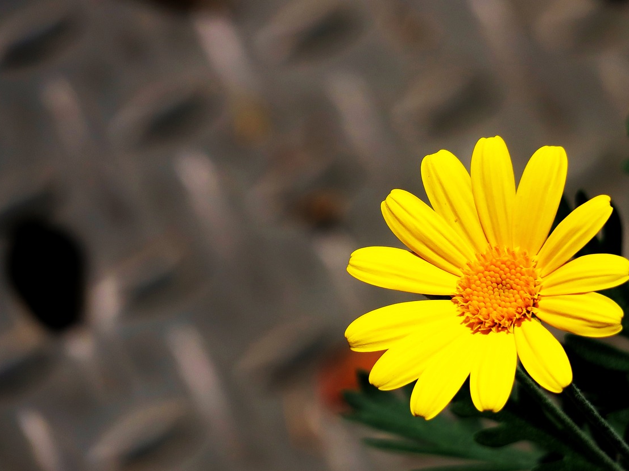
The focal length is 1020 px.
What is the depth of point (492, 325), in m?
0.17
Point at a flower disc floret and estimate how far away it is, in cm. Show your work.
Location: (497, 290)
Edge pixels: (467, 324), (528, 256)
Size in the image = √((528 - 467)² + (324 - 256)²) = 91 px
Real size ≈ 1.5 cm
Distance = focal length · real size / size in the image = 1020 · 1.5 / 91 = 16.8 cm
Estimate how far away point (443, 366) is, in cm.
16.4
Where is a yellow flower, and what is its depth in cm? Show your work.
Location: (485, 279)
Edge pixels: (387, 388), (566, 158)
Size in the image = √((566 - 387)² + (388 - 158)²) = 291 px
Real size ≈ 4.8 cm
Distance = focal length · real size / size in the image = 1020 · 4.8 / 291 = 16.8 cm
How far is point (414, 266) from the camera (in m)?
0.18
